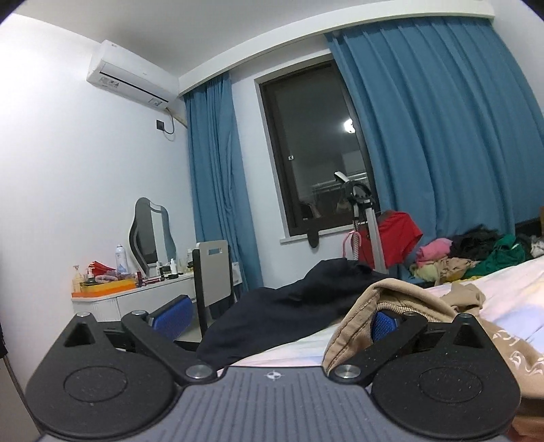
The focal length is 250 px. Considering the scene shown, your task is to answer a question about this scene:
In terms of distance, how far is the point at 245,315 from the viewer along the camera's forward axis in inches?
23.38

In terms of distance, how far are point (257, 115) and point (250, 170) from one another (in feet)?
1.748

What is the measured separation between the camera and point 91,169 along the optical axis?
1.244m

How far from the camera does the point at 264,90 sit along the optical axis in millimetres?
2108

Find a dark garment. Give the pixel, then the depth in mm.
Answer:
[289,306], 607 mm

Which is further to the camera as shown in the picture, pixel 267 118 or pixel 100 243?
pixel 267 118

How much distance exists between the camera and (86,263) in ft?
3.780

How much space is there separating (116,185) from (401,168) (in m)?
1.932

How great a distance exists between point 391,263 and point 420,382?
137.5cm

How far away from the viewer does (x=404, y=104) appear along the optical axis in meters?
1.439

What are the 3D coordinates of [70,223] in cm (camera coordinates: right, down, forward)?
(-117.5, -6.8, 107.8)

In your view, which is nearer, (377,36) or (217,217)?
(377,36)

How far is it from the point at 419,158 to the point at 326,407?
5.808ft

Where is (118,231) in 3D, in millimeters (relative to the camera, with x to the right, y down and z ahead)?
(-1055, -30, 1445)

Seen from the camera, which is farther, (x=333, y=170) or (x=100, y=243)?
(x=333, y=170)

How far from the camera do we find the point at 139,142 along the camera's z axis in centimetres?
169.4

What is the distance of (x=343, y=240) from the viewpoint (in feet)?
6.124

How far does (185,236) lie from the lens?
2201 mm
